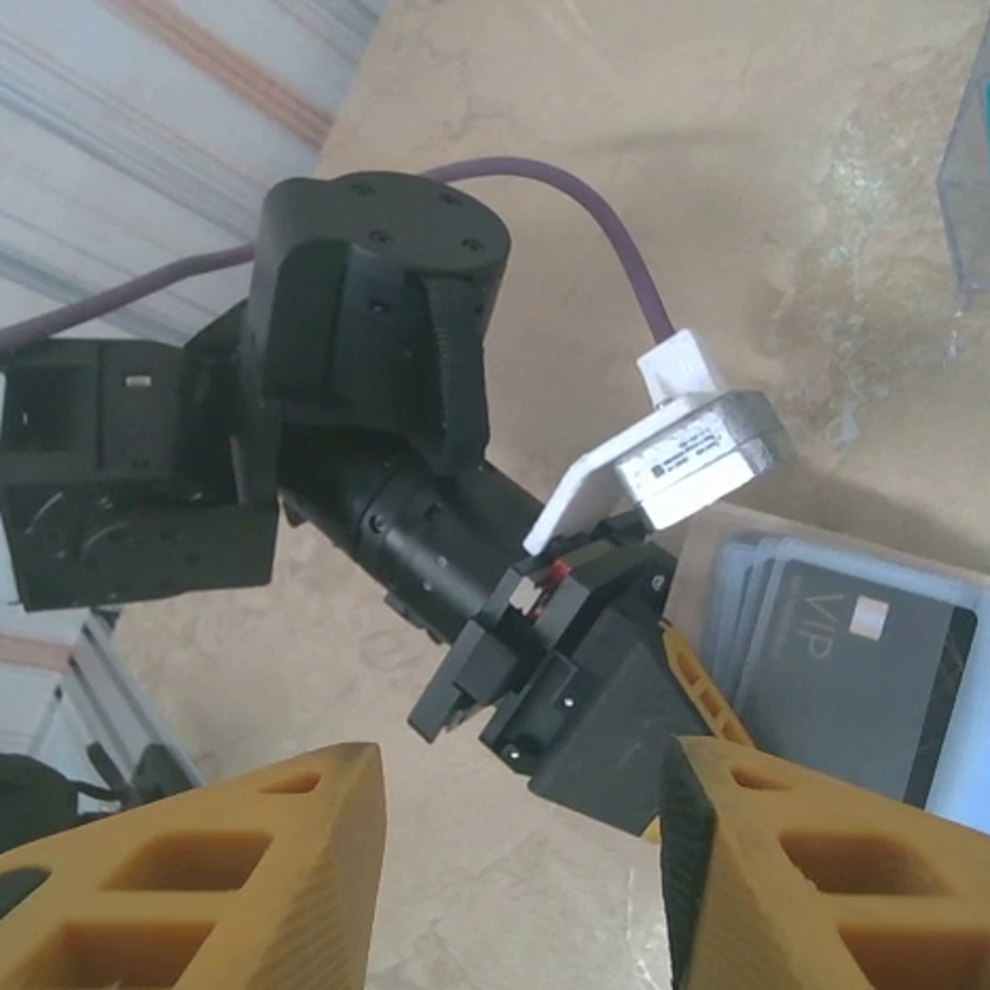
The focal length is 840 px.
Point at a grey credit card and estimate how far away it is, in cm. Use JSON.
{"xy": [853, 677], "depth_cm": 25.5}
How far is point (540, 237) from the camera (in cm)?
45.4
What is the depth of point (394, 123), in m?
0.623
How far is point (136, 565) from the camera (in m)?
0.241
